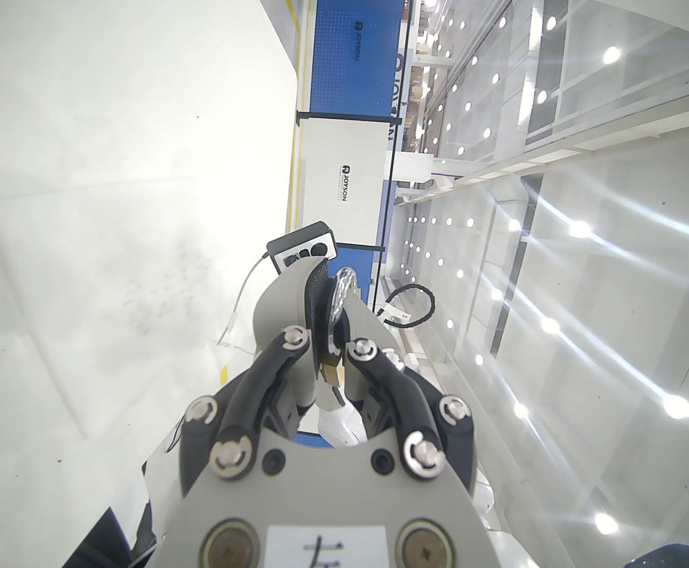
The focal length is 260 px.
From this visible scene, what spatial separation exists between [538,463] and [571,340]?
10.310ft

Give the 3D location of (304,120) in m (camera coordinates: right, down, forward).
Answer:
(-0.333, -1.797, 2.773)

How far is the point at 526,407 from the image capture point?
6342 mm

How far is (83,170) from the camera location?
16.9 cm

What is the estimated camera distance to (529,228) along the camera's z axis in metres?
6.69

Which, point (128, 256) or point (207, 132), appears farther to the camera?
point (207, 132)

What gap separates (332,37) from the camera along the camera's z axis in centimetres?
248.1

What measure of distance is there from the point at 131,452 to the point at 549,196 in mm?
8530

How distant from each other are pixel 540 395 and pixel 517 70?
8582mm

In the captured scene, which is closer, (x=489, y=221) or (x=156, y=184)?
(x=156, y=184)

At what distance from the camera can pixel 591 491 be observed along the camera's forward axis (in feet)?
14.75

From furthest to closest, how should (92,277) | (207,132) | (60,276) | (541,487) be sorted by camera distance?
(541,487), (207,132), (92,277), (60,276)

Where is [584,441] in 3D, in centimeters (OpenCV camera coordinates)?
(516.4, 324.2, 484.8)

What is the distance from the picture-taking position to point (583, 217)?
538.0 centimetres

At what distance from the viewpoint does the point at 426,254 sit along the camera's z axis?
34.967 feet

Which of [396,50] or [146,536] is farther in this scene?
[396,50]

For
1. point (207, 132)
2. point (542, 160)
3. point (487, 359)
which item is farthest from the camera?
point (487, 359)

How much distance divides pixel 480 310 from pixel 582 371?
3.18 meters

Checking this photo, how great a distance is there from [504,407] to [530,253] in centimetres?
437.0

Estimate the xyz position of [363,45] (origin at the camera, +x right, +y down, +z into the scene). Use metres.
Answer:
(0.290, -2.416, 2.475)

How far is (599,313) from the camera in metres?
4.92

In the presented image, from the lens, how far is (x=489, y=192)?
8007 millimetres

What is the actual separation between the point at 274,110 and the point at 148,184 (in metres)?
0.36
